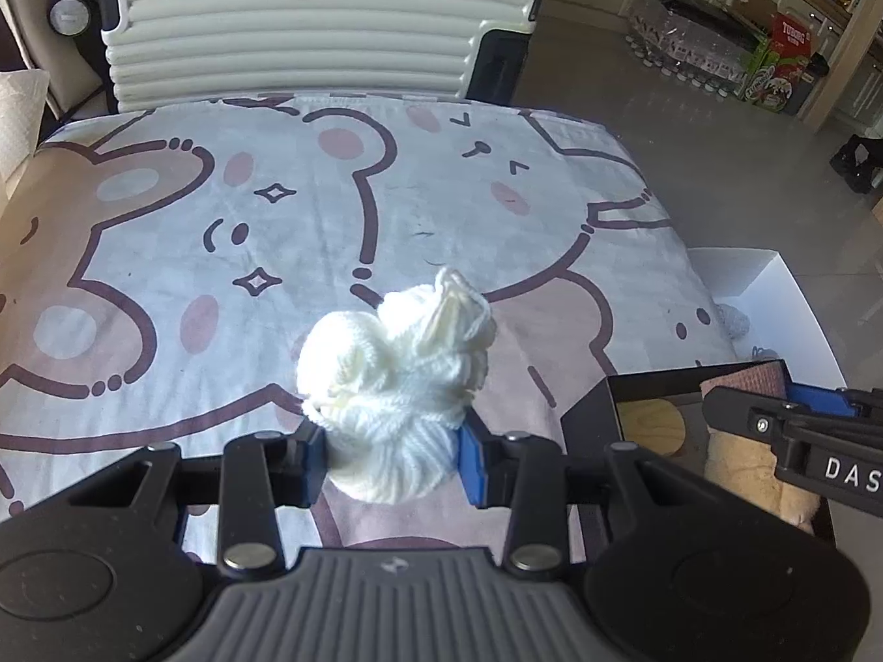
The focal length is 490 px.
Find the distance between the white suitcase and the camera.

Approx. 405 millimeters

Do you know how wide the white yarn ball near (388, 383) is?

Approx. 51 millimeters

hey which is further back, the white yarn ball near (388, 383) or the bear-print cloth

The bear-print cloth

